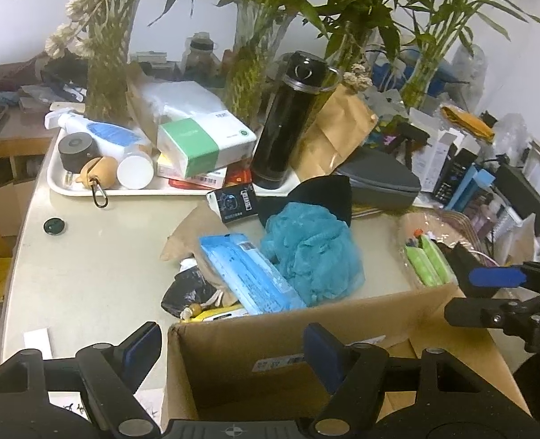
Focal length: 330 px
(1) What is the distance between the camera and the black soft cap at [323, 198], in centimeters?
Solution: Measured from the camera, the black soft cap at [323, 198] is 45.2 cm away.
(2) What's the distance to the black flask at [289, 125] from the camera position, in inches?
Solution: The black flask at [289, 125] is at a depth of 20.4 in.
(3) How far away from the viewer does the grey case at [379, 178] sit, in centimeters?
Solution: The grey case at [379, 178] appears at a camera distance of 58.9 cm.
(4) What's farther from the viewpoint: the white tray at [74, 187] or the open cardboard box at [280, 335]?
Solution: Depth comparison of the white tray at [74, 187] and the open cardboard box at [280, 335]: the farther is the white tray.
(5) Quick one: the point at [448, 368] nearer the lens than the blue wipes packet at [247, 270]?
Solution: Yep
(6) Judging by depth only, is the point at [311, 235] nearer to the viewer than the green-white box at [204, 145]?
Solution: Yep
